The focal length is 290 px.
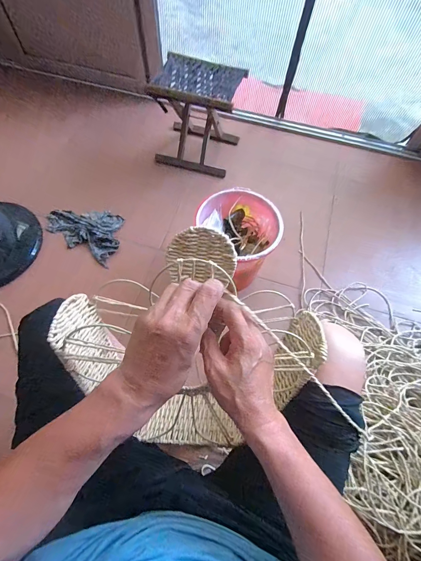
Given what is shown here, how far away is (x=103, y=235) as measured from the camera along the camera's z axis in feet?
3.344

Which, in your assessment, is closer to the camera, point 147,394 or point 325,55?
point 147,394

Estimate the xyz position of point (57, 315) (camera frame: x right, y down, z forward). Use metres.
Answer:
(-0.218, 0.050, 0.411)

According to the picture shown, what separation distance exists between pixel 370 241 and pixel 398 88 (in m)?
1.059

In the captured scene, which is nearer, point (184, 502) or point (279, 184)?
point (184, 502)

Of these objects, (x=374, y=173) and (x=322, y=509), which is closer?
(x=322, y=509)

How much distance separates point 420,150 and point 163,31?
180.8 cm

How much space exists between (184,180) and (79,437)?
3.604ft

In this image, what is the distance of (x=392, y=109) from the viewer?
1.651 meters

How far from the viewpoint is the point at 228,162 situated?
1.206 meters

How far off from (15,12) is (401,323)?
6.633 ft

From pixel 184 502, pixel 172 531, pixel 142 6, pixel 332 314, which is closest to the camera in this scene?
pixel 172 531

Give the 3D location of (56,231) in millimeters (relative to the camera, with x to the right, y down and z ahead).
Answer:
(-562, -179, 1052)

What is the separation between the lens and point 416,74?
1541 mm

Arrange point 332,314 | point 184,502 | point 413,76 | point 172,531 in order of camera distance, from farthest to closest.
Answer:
point 413,76 > point 332,314 > point 184,502 > point 172,531

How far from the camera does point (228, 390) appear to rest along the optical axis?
1.075 feet

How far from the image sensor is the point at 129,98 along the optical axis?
139.3cm

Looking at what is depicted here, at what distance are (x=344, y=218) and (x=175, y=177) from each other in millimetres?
749

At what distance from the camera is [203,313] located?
11.40 inches

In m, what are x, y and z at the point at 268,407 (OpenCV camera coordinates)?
(0.066, 0.147, 0.332)

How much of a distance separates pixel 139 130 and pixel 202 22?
1.270 metres

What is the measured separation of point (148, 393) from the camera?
0.290 meters

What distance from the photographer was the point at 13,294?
948 millimetres
